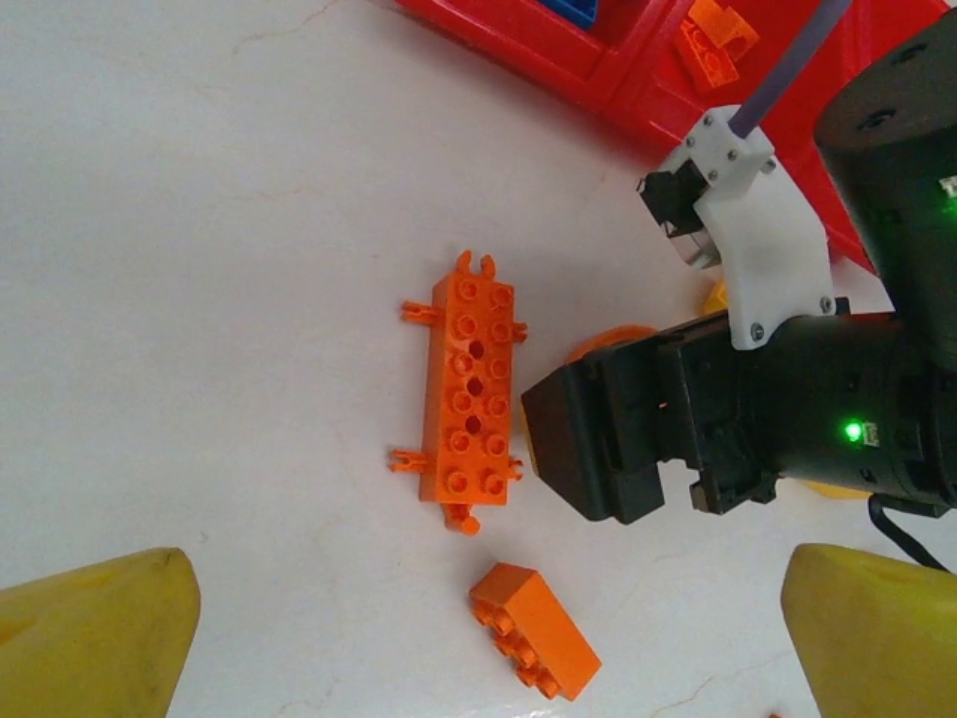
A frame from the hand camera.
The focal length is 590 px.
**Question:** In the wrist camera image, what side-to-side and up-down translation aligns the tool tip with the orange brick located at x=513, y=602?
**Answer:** 1.1 cm to the right / 10.5 cm down

